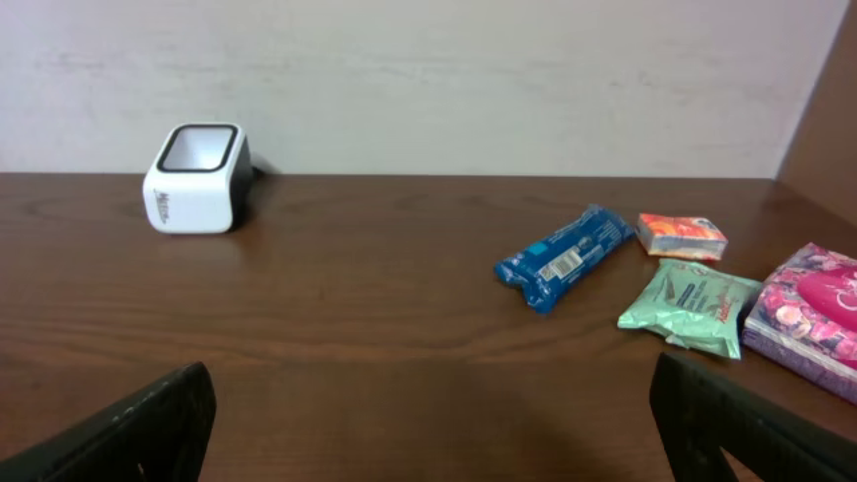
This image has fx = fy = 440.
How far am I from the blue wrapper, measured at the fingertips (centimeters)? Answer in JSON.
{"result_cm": 32.0}
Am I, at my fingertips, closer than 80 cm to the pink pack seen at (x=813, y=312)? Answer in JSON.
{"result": true}
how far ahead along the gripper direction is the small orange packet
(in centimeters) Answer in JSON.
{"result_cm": 33.9}
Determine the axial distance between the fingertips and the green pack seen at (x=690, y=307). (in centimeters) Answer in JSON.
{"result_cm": 21.2}
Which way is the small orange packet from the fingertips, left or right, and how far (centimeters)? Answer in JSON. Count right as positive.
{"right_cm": 26.3}
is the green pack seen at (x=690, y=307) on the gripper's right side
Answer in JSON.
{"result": true}
